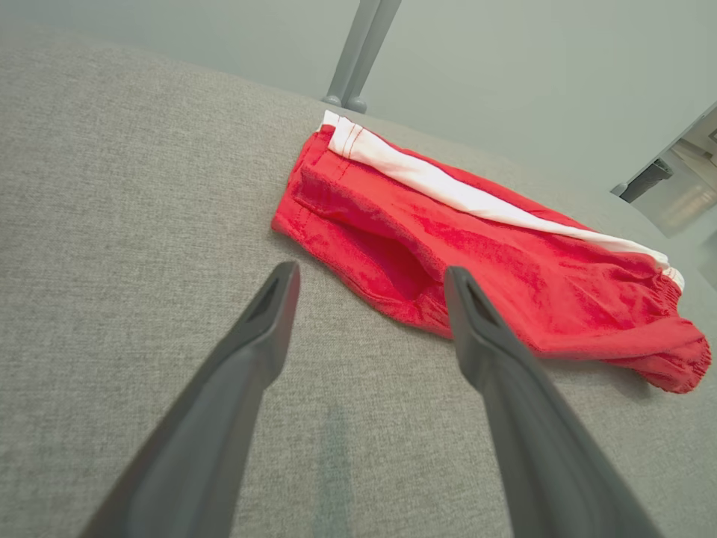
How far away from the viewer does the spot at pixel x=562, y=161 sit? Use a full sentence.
Looking through the camera, the spot at pixel x=562, y=161 is about 918 mm away.
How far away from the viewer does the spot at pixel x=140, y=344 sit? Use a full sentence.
Looking through the camera, the spot at pixel x=140, y=344 is about 134 mm away.
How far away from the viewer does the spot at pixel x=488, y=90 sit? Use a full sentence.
Looking through the camera, the spot at pixel x=488, y=90 is about 698 mm away.
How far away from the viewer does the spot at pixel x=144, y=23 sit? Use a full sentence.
Looking through the camera, the spot at pixel x=144, y=23 is about 462 mm away.
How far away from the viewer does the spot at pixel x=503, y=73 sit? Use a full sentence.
Looking through the camera, the spot at pixel x=503, y=73 is about 675 mm away.
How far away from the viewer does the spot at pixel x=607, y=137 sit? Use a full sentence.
Looking through the camera, the spot at pixel x=607, y=137 is about 889 mm away.
